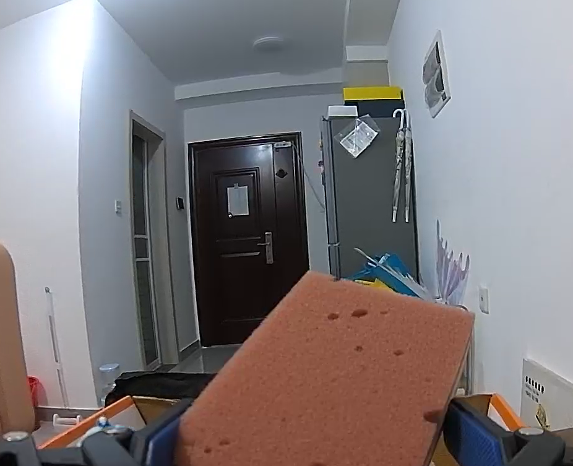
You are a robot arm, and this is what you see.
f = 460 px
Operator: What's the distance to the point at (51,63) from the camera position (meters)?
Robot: 2.56
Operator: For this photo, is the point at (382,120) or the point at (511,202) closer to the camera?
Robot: point at (511,202)
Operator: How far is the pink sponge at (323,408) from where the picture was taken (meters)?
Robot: 0.12
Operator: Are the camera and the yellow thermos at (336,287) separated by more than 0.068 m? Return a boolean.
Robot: yellow thermos not visible
